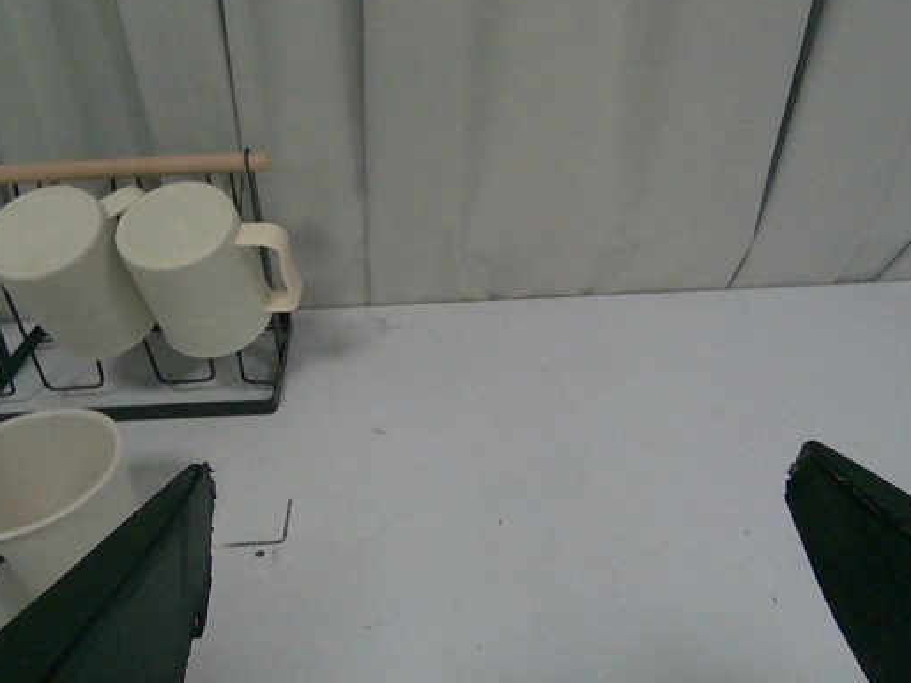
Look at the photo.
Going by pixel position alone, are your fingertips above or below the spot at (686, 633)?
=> Above.
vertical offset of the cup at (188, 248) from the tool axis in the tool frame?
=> 10.9cm down.
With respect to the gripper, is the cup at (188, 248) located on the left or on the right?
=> Left.
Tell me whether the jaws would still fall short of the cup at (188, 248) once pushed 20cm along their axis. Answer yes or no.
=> Yes.
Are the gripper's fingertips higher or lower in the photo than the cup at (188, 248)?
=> Lower.
